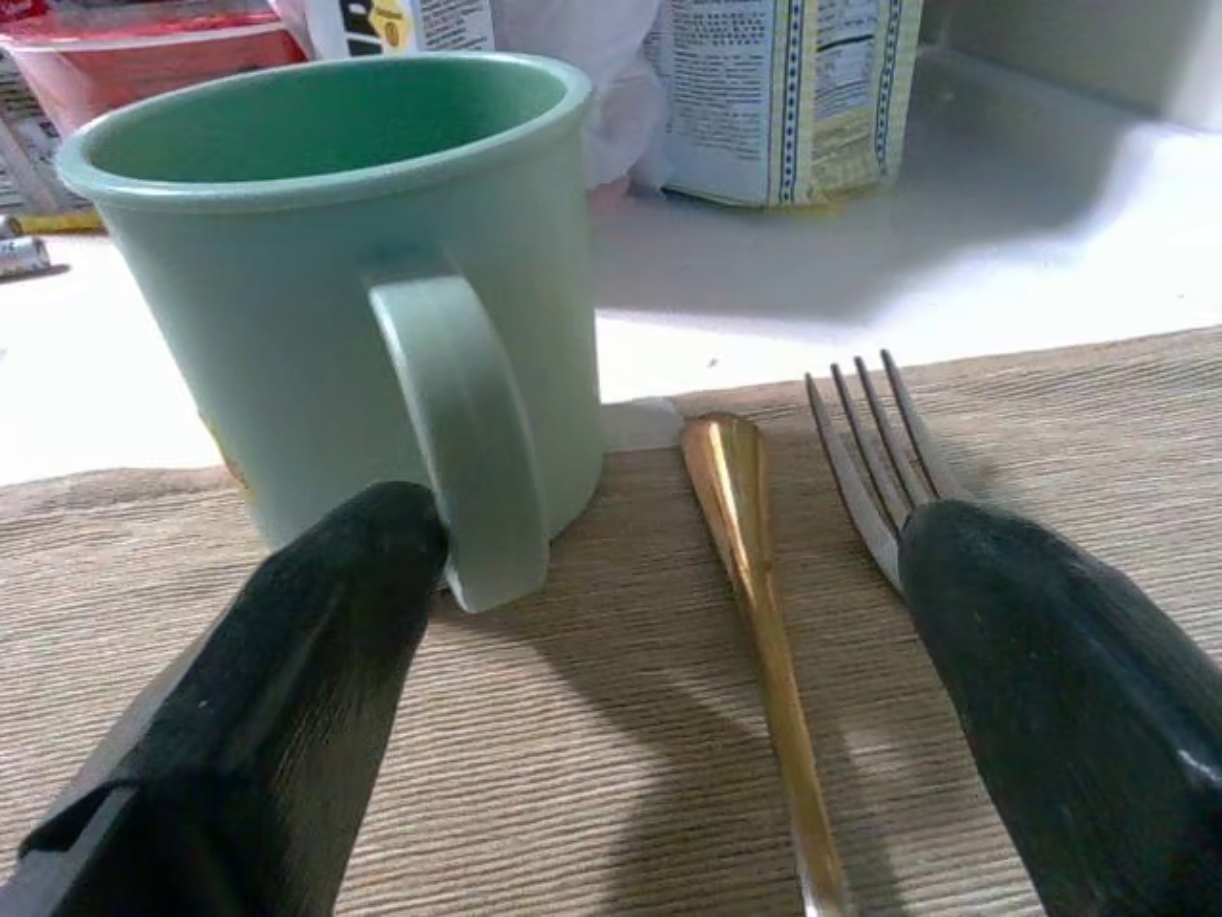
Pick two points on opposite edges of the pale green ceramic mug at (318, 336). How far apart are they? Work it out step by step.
Actual size ~ 7.0 cm
Endpoints: (166, 343), (594, 326)
Apparent size = sqrt((594 - 166)**2 + (343 - 326)**2) = 428 px
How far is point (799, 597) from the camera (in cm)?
13.8
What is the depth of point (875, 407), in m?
0.18
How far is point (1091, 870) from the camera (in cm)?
6.5
